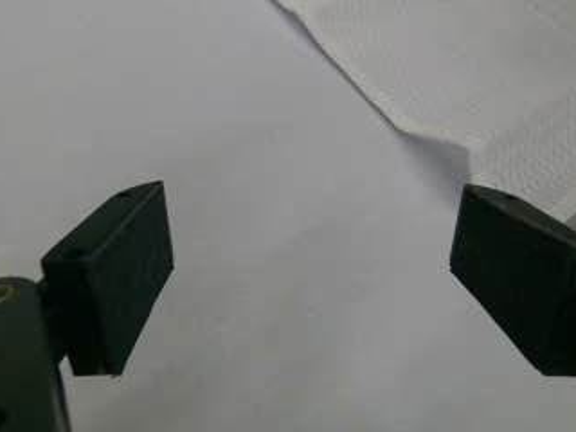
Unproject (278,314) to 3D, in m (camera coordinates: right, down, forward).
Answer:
(-0.004, 0.041, 0.162)

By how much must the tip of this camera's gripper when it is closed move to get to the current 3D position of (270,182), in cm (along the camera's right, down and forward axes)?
(-1.3, -1.2, 8.8)

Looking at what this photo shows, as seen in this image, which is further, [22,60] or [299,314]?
[22,60]

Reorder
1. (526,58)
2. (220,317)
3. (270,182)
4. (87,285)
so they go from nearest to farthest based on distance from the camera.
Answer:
(87,285) → (220,317) → (270,182) → (526,58)

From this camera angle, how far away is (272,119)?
21.8 cm

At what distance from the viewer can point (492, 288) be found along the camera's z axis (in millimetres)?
92

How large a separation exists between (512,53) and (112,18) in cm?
27.7

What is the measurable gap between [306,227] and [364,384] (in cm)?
7.2

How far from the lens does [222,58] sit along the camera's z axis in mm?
237

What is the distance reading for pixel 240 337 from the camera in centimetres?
15.5

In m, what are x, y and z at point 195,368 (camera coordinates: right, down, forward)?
(-0.035, 0.057, 0.147)

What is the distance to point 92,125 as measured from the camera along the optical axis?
0.644 ft

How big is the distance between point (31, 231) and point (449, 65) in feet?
0.871

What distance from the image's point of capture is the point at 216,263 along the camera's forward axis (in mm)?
170

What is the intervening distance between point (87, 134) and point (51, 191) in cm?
3.6

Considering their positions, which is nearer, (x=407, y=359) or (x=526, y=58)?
(x=407, y=359)

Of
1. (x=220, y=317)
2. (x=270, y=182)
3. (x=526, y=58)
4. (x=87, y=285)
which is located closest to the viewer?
(x=87, y=285)

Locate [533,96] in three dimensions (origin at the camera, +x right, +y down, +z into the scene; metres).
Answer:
(0.158, -0.077, 0.250)

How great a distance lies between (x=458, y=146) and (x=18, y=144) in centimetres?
22.1

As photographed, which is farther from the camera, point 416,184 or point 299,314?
point 416,184

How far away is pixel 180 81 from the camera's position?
22.2 cm

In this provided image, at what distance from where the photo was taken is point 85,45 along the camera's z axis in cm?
22.5

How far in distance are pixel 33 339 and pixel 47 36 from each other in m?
0.229

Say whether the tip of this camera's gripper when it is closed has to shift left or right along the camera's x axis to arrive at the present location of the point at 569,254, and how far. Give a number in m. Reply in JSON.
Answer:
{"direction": "right", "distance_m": 0.048}

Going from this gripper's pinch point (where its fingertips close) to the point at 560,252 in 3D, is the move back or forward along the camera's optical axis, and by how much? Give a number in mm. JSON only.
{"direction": "back", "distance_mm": 33}

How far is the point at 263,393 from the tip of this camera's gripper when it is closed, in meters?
0.082

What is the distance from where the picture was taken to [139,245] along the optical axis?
87 mm
